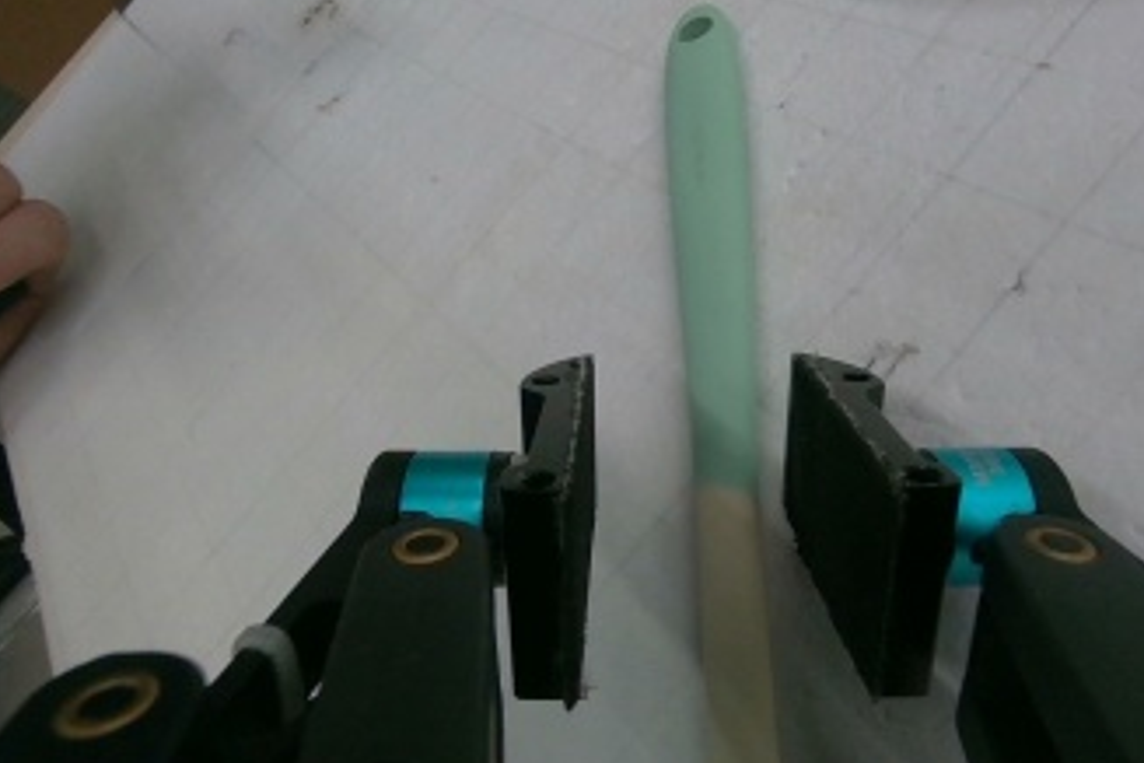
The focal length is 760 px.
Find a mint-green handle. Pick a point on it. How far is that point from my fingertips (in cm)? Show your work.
Where the fingertips would meet: at (676, 434), depth ≈ 11.2 cm
Mint-green handle: at (704, 124), depth ≈ 14.4 cm
Forward = object depth - fingertip depth = 14.4 - 11.2 = 3.2 cm
Right of the fingertips ≈ 0.8 cm
Down from the fingertips ≈ -5.7 cm
Straight-line distance = sqrt(forward^2 + right^2 + down^2) = sqrt(3.2^2 + 0.8^2 + (-5.7)^2) = 6.6 cm
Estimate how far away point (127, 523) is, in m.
0.187
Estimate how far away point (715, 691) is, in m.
0.103
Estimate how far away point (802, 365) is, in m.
0.091
